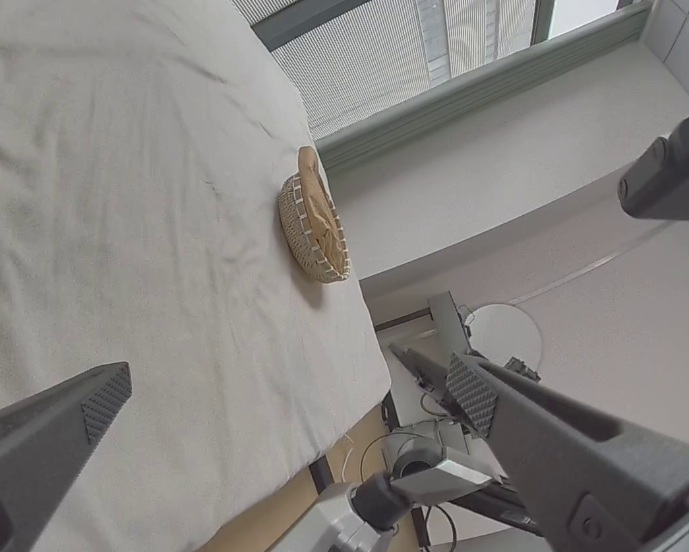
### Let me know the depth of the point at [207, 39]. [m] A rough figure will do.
Roughly 0.6 m

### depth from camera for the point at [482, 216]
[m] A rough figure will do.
Roughly 2.1 m

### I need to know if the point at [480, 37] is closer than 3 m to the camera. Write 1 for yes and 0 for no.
1

